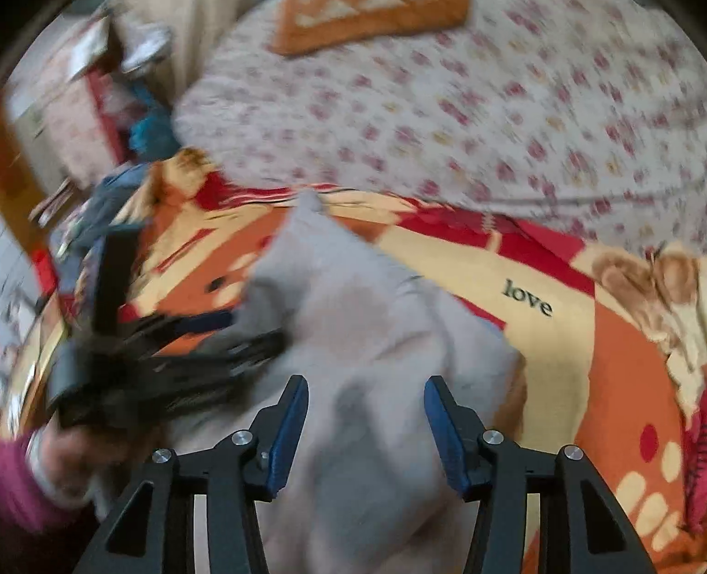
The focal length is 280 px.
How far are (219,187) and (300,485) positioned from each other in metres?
0.69

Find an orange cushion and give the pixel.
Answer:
(372, 13)

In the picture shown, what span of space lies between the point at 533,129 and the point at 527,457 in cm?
40.8

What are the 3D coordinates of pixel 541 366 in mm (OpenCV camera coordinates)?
(150, 61, 184)

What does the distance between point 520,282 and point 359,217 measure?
257mm

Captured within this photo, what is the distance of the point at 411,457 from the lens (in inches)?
3.96

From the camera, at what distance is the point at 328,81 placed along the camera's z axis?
1.433 feet

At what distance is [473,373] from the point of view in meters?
0.13

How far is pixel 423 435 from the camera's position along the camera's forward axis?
0.11 metres

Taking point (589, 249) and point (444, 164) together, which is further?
point (444, 164)

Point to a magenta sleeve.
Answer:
(18, 481)

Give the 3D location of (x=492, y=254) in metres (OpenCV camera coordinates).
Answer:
(0.163, -0.041, 0.305)

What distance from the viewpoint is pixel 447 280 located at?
28.5 cm

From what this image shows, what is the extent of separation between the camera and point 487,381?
0.13m

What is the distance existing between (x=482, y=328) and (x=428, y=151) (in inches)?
12.87

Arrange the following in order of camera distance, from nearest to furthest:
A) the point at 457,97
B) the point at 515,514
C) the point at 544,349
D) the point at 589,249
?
the point at 515,514 < the point at 544,349 < the point at 589,249 < the point at 457,97

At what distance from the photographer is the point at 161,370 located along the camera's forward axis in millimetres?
122

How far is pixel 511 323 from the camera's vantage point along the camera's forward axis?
0.739ft

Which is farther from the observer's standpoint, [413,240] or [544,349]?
[413,240]
